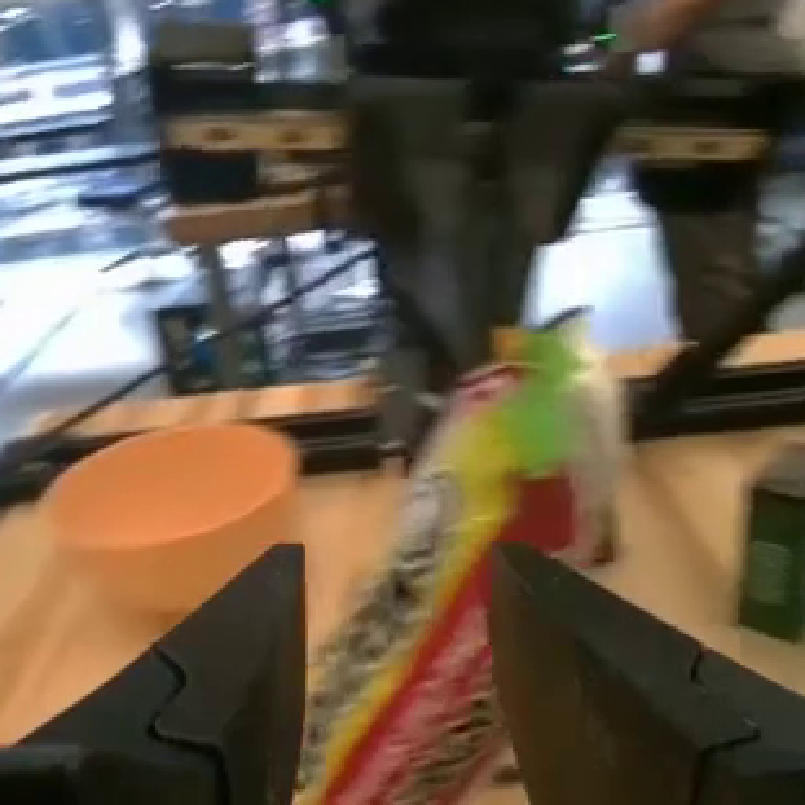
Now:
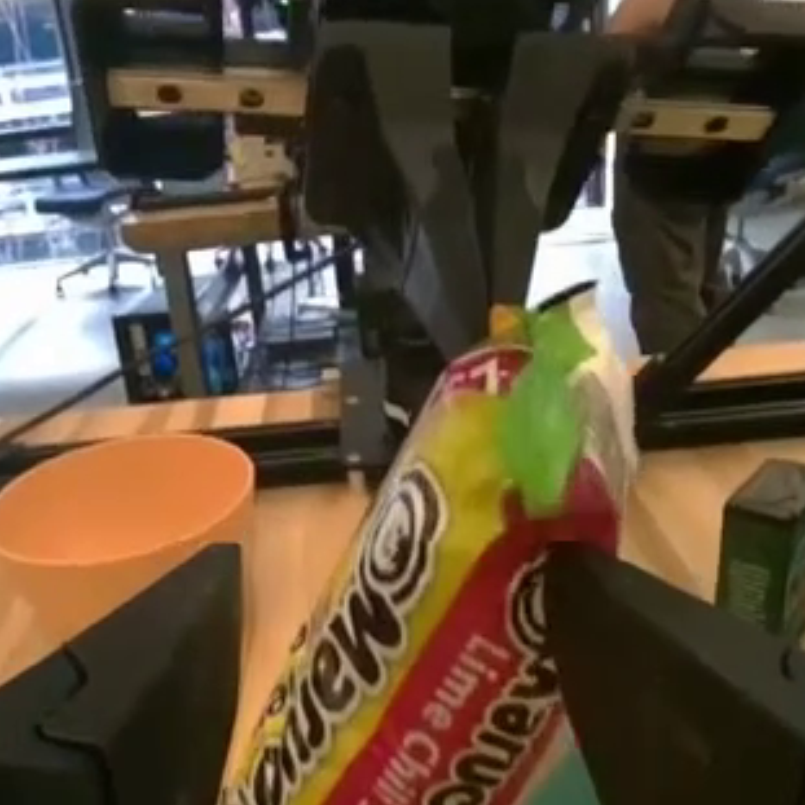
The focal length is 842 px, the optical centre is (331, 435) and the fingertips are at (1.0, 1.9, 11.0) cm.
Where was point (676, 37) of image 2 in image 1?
[671, 72]
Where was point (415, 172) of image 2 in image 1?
[431, 205]
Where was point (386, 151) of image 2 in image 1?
[407, 189]
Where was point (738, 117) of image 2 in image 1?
[727, 141]
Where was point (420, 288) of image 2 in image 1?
[437, 304]
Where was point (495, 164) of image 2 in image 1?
[507, 192]
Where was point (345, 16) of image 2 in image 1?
[371, 72]
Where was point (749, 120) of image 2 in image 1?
[737, 143]
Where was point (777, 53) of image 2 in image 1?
[761, 85]
